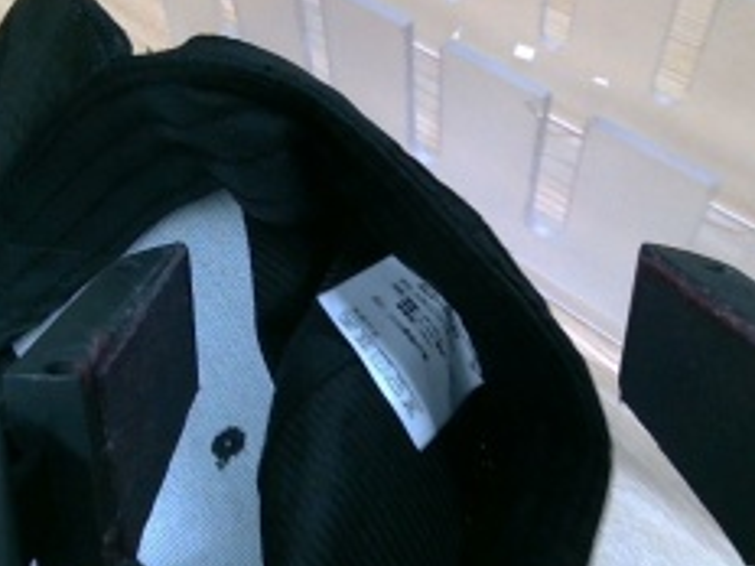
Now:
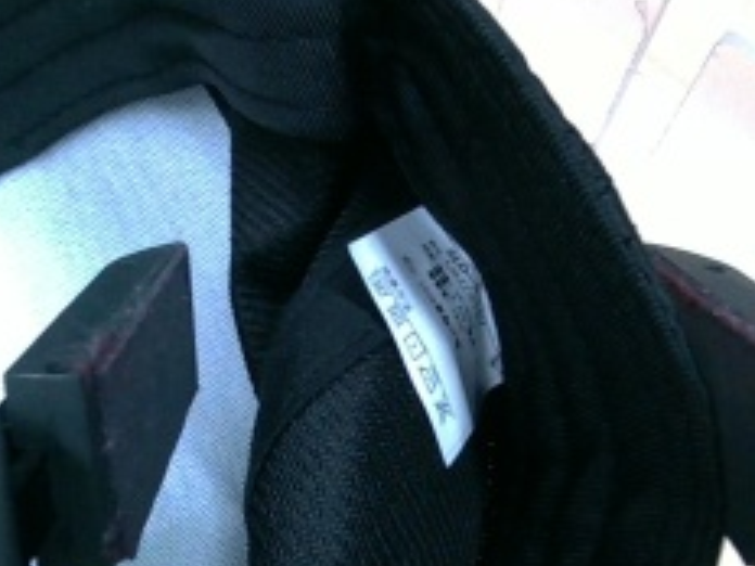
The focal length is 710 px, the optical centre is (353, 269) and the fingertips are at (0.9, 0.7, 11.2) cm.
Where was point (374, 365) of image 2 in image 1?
[345, 376]
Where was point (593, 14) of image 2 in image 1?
[502, 113]
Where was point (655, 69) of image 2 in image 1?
[553, 147]
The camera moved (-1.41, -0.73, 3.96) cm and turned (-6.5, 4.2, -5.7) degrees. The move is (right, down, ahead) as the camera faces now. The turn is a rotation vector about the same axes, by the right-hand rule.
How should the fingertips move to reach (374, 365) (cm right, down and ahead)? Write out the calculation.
Same point in image 1: (345, 376)
Lens distortion: small
Without the rotation = (345, 376) rotated by (6.5, -4.2, 5.7) degrees = (287, 291)
Shift in x = 287 - 374 = -87 px
Pixels from centre = 287 - 353 = -66 px
Depth = (focal length · move right - pixels from centre · move ahead) / shift = (710 · (-1.41) - (-66) · 3.96) / (-87) = (-1001.1 - (-261.36)) / (-87) = -739.74 / (-87) = 8.5 cm
Right of the camera = (x - centre x) · depth / focal length = (374 - 353) · 8.5 / 710 = 0.3 cm
Down from the camera = (y - centre y) · depth / focal length = (365 - 269) · 8.5 / 710 = 1.1 cm
Offset = (right, down, depth) - fingertips = (0.3, 1.1, 8.5) - (0.9, 0.7, 11.2) = (-0.6, 0.4, -2.7) cm
Between the fingers? maybe
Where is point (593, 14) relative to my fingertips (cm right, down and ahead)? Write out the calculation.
Same point in image 1: (502, 113)
Lens distortion: small
Without the rotation = (502, 113) rotated by (6.5, -4.2, 5.7) degrees = (471, 42)
Shift in x = 471 - 593 = -122 px
Pixels from centre = 471 - 353 = 118 px
Depth = (focal length · move right - pixels from centre · move ahead) / shift = (710 · (-1.41) - 118 · 3.96) / (-122) = (-1001.1 - 467.28) / (-122) = -1468.38 / (-122) = 12.0 cm
Right of the camera = (x - centre x) · depth / focal length = (593 - 353) · 12.0 / 710 = 4.1 cm
Down from the camera = (y - centre y) · depth / focal length = (14 - 269) · 12.0 / 710 = -4.3 cm
Offset = (right, down, depth) - fingertips = (4.1, -4.3, 12.0) - (0.9, 0.7, 11.2) = (3.2, -5.0, 0.8) cm
Between the fingers? no
